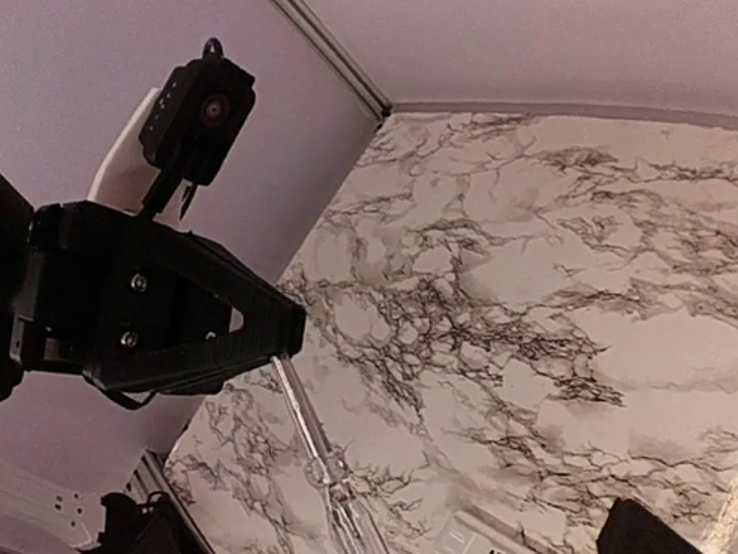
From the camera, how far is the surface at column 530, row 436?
It's about 42.7 cm away.
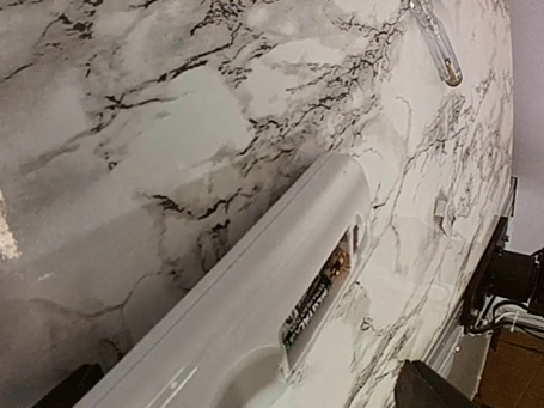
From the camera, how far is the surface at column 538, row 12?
It's about 46.7 cm away.
